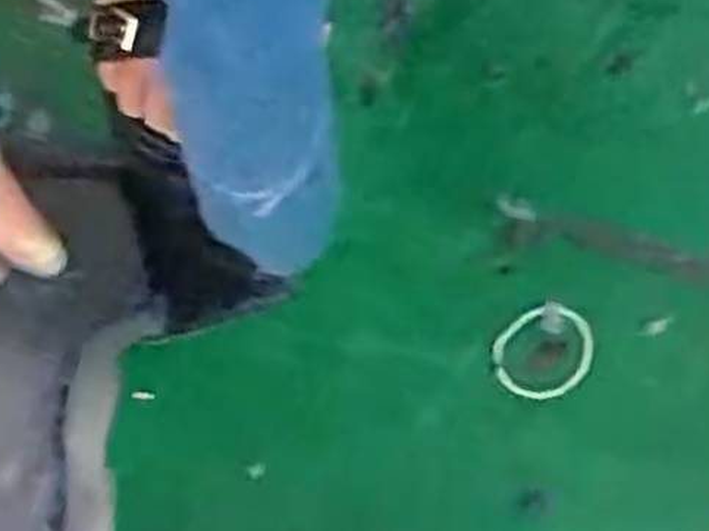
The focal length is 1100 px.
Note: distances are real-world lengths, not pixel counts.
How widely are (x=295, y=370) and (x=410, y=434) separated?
62 millimetres

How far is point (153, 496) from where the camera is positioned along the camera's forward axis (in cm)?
49.8

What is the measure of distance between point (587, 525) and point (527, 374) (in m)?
0.072

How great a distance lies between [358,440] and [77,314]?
0.142m

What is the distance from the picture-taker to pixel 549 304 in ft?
1.720

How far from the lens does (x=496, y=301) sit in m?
0.528

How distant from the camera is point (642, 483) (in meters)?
0.492

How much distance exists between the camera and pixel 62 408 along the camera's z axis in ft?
1.414

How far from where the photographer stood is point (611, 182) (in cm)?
55.4

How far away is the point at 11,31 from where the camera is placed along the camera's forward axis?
605 millimetres

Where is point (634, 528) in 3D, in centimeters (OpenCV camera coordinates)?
(12.1, 11.4, 48.4)

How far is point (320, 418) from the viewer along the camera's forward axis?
20.40 inches

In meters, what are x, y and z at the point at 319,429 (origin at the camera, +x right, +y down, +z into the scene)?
(-0.017, 0.076, 0.517)

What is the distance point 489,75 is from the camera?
0.577 metres

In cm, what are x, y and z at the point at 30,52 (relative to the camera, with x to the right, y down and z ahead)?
(-18.4, -12.1, 61.6)
